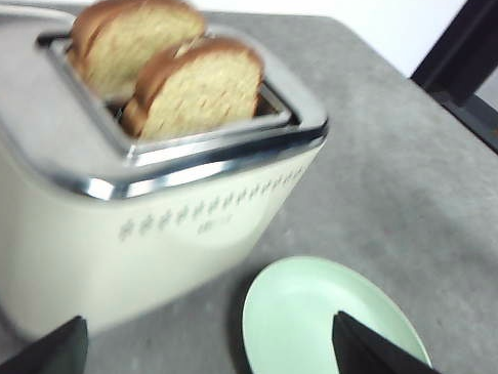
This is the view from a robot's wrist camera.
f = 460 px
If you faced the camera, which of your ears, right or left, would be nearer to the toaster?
Right.
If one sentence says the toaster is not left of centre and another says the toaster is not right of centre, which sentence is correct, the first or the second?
The second.
